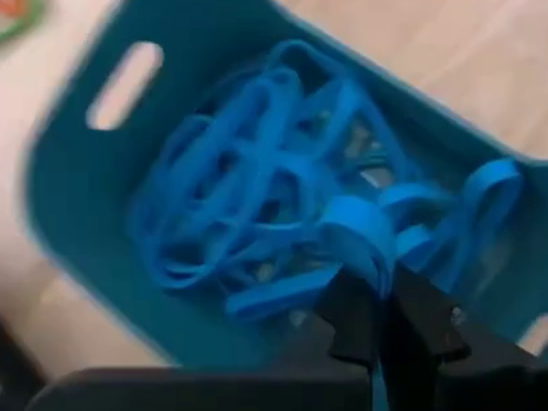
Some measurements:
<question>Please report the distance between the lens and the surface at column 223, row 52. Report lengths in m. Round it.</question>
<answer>about 0.16 meters</answer>
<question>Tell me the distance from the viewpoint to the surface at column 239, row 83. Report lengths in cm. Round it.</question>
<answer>about 17 centimeters</answer>
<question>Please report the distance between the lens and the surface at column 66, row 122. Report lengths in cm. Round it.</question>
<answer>about 14 centimeters</answer>
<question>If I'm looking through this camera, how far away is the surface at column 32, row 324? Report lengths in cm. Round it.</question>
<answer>about 21 centimeters</answer>
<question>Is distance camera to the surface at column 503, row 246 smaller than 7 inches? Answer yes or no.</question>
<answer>yes</answer>
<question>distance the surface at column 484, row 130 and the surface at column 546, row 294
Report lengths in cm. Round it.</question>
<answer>about 7 centimeters</answer>
